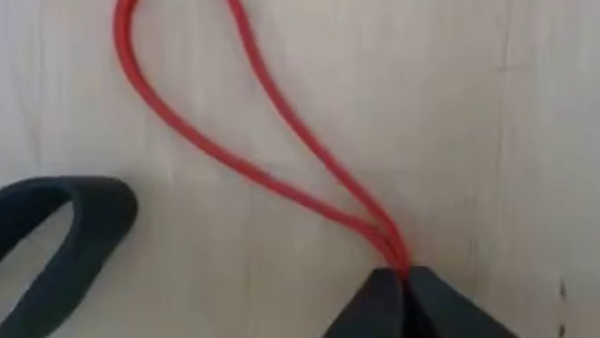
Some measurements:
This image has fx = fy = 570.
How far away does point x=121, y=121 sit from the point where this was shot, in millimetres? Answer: 109 mm
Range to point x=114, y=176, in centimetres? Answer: 11.0 cm
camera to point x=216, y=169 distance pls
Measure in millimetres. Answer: 105 mm
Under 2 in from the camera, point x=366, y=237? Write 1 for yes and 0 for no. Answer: 0
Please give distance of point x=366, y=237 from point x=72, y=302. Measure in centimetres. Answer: 5.8 cm
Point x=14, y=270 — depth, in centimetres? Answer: 11.8 cm
